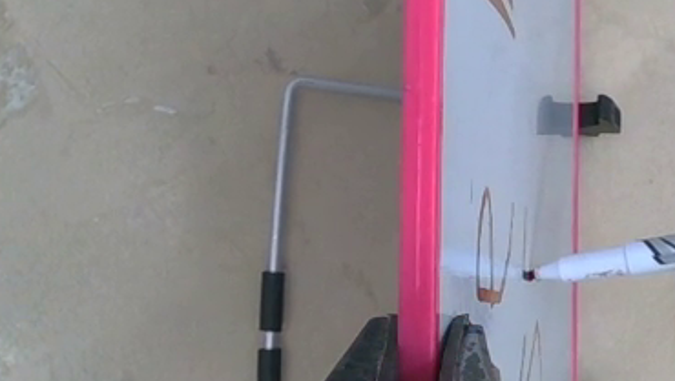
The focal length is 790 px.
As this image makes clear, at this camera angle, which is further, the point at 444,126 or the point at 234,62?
the point at 234,62

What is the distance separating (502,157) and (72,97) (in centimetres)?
21.9

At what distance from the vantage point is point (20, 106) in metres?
0.34

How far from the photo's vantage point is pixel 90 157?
1.142ft

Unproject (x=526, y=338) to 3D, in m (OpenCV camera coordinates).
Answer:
(0.056, 0.043, 0.224)

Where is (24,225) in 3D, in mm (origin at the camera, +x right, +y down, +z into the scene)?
(-124, 14, 341)

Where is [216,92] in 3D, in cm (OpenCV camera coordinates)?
(-5.2, -4.3, 36.2)

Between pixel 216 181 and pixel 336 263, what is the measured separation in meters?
0.07

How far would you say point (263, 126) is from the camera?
0.37m

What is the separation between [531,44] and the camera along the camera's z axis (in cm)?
24.0

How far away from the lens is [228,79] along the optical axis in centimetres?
36.4

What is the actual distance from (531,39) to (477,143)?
0.09 meters

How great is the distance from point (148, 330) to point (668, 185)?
0.929ft

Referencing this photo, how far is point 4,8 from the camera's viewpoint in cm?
34.4

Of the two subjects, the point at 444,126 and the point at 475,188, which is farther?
the point at 475,188

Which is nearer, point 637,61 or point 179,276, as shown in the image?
point 179,276

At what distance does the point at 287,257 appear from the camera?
0.36 metres

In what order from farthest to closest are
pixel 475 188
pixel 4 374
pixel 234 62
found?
pixel 234 62 > pixel 4 374 > pixel 475 188

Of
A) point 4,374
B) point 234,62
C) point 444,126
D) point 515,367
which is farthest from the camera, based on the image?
point 234,62

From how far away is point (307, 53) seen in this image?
1.225 ft

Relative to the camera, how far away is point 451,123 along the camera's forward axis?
0.14 metres

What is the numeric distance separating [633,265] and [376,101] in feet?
0.62

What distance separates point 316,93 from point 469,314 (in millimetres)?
233
